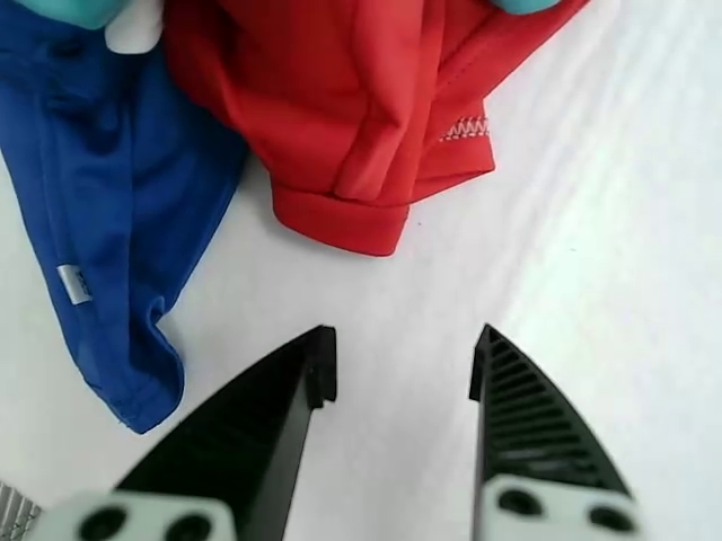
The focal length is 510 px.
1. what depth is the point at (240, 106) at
15.2 cm
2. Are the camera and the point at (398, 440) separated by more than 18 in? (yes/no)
No
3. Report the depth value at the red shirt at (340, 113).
14.7 cm
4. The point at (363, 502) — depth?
19.3 cm
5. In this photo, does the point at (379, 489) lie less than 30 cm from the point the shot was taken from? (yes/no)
Yes
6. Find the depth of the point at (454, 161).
16.8 cm
